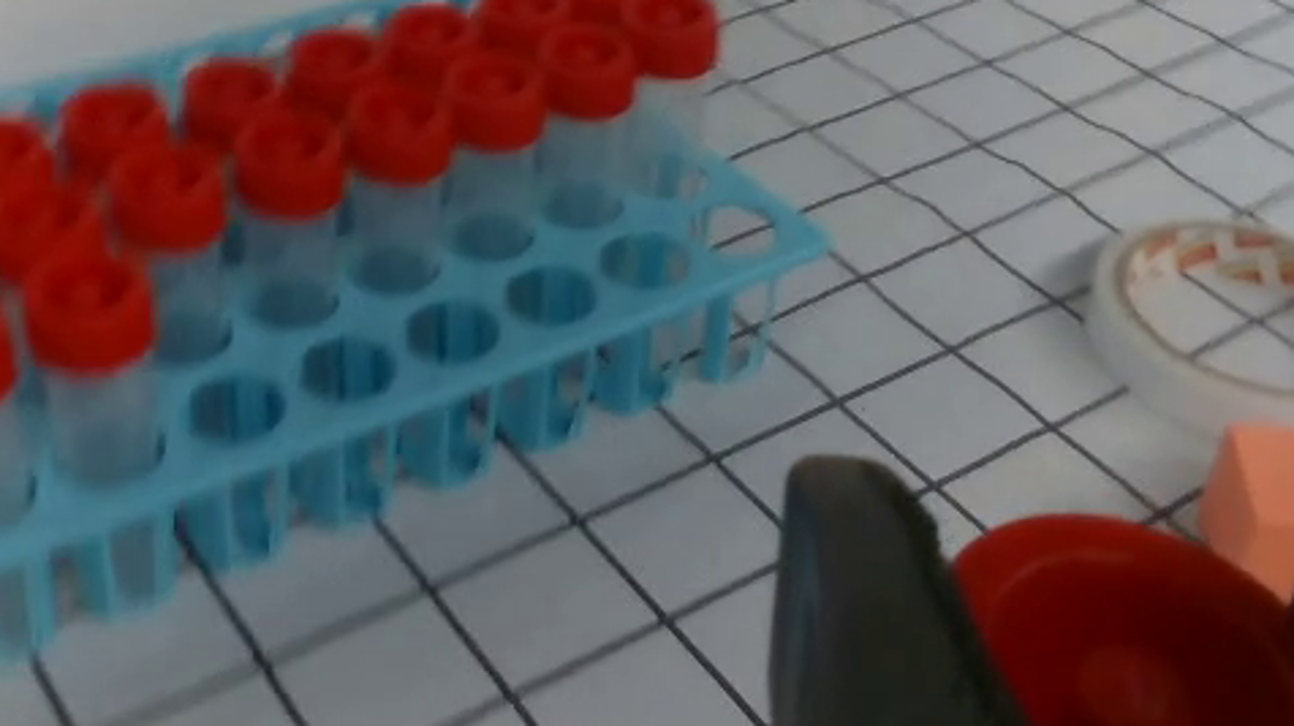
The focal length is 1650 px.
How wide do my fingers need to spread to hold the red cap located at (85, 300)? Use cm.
3
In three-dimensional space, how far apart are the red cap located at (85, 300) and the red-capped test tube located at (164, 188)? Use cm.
4
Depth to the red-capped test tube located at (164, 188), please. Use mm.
414
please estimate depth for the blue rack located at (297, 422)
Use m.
0.43
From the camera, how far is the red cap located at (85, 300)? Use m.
0.38
